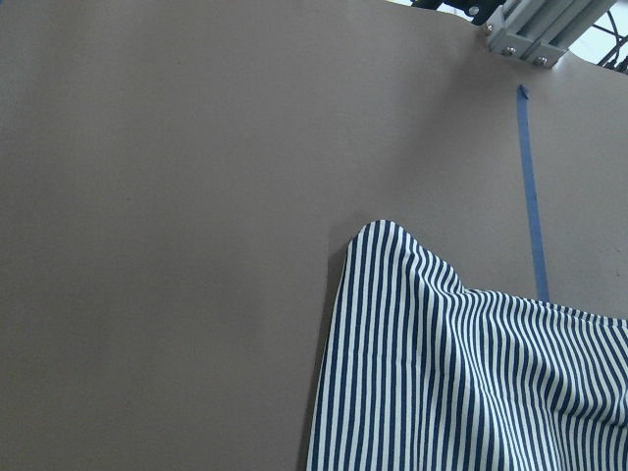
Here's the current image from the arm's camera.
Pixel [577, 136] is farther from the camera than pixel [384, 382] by twelve centimetres.
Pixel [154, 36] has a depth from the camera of thirty-one centimetres.
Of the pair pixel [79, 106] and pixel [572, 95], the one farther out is pixel [572, 95].
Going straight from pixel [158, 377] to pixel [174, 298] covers four centimetres.
